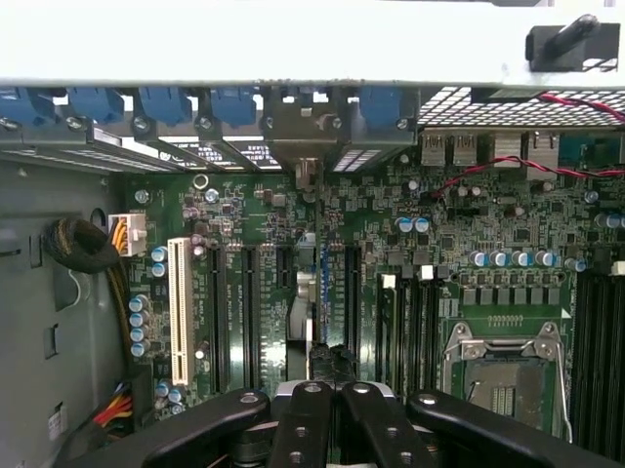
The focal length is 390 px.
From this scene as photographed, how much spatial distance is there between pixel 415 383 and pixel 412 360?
1.5 cm

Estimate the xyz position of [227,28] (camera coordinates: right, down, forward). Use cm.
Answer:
(-1.7, -4.2, 7.7)

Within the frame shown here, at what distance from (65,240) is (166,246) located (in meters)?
0.066

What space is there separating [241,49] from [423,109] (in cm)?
10.5

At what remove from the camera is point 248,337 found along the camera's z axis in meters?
0.235

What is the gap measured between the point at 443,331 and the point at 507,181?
9.8cm

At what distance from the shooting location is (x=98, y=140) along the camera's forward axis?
0.124 m

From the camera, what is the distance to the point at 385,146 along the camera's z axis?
0.412 feet

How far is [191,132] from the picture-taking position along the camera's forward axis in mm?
122

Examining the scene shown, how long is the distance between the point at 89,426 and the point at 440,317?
0.199 metres

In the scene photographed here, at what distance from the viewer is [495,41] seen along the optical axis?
0.257ft

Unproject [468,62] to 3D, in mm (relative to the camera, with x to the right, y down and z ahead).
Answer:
(32, -36, 78)

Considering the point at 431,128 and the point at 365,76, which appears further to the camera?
the point at 431,128

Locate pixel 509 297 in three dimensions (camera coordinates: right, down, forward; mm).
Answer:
(119, 36, 230)

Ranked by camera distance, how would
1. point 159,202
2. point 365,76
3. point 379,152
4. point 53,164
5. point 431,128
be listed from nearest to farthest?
point 365,76, point 379,152, point 53,164, point 431,128, point 159,202

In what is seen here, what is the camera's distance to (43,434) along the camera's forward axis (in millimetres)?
169

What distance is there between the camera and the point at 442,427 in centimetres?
9.3

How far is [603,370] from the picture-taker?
23.8 cm

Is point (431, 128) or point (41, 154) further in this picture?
point (431, 128)

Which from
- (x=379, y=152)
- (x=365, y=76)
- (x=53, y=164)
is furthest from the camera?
(x=53, y=164)

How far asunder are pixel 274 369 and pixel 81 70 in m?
0.198

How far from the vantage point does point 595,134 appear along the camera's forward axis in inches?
7.98

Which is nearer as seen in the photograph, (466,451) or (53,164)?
(466,451)
